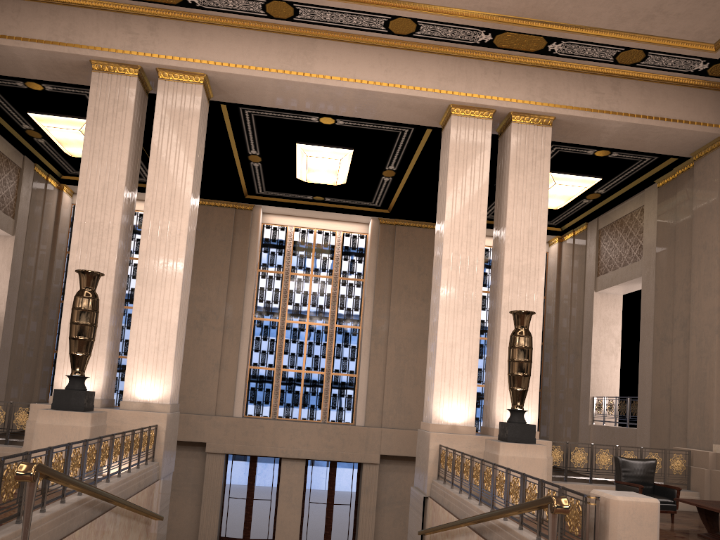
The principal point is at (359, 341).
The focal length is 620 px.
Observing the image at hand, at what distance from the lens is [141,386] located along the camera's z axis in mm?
9402

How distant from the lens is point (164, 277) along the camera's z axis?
377 inches

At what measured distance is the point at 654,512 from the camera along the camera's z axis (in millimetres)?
4562

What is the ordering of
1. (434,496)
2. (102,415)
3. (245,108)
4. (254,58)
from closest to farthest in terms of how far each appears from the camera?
(102,415), (434,496), (254,58), (245,108)

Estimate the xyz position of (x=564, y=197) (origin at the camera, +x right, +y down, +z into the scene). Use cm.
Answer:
(466, -327, 1414)

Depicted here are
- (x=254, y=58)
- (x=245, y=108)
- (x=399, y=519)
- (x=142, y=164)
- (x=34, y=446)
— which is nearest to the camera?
(x=34, y=446)

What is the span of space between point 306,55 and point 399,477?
10.8 m

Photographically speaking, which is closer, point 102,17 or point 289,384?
point 102,17

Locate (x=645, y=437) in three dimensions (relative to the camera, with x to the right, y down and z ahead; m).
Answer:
(5.77, 1.96, 12.54)

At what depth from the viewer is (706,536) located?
762cm

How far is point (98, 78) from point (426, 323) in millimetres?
9904

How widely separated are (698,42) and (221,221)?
37.2 feet

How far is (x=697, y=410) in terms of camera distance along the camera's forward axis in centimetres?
1072

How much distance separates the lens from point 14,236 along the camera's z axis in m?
14.0

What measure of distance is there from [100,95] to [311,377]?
30.1 ft

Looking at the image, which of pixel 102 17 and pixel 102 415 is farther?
pixel 102 17

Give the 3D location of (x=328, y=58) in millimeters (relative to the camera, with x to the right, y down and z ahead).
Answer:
(-515, -4558, 9973)

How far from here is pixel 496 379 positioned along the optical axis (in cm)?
1003

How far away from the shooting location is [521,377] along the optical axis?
857 cm

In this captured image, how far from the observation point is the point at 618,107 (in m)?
10.4

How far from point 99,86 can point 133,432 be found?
18.6ft

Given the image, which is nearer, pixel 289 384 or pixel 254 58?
pixel 254 58

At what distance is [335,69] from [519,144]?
3.29m
